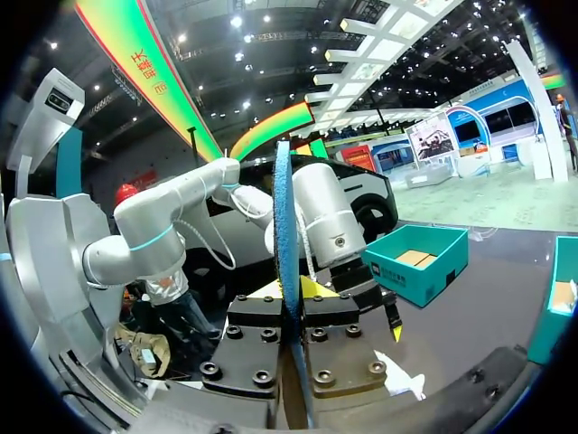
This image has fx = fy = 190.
Find the depth of the spot at (190, 106). (Unit: meters) A rough figure will do. Leave out the unit.
4.9
Find the depth of the spot at (316, 48). (Unit: meters) A rough figure will do. Leave out the unit.
4.6
Find the depth of the spot at (153, 170). (Unit: meters) A rough figure will do. Leave out the unit.
5.8
